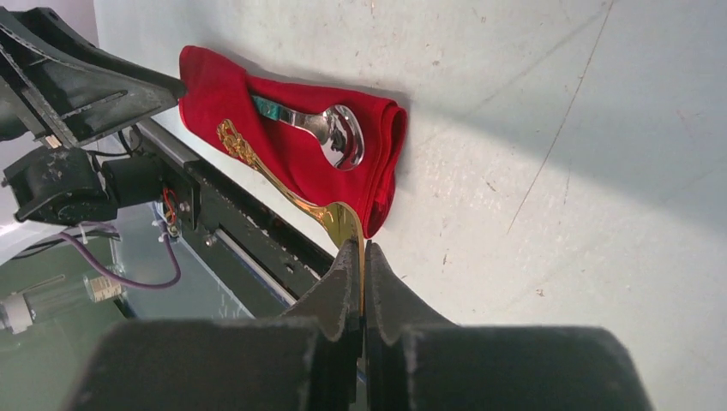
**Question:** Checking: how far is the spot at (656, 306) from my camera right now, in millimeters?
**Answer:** About 165 millimeters from the camera.

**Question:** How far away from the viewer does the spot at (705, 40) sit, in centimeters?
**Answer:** It's about 13.5 centimeters away.

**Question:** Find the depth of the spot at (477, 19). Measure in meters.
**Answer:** The spot at (477, 19) sits about 0.187 meters away.

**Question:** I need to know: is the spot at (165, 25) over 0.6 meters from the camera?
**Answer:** No

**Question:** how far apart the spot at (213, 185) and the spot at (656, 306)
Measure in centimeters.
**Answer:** Around 40.8 centimeters.

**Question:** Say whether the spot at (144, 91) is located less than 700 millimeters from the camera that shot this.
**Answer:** Yes

